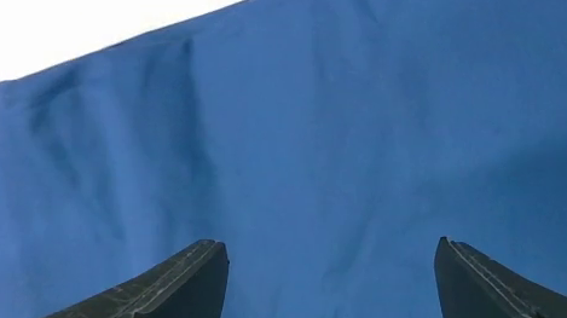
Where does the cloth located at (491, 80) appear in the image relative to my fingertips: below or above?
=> above
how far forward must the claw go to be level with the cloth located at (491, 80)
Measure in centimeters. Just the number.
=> 10.6
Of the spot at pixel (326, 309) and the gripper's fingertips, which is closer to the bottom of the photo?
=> the spot at pixel (326, 309)
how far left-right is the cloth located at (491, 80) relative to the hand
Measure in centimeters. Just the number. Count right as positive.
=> 8.1
